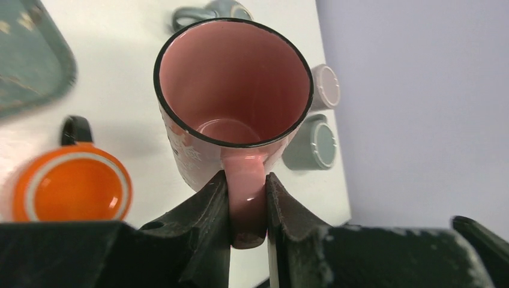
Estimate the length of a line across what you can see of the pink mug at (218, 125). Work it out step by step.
True size ≈ 6.5 cm
Endpoints: (159, 105), (283, 148)
Size in the image = √((283 - 159)² + (148 - 105)²) = 131 px
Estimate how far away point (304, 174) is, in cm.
60.9
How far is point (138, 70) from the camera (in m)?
0.342
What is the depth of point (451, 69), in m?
0.622
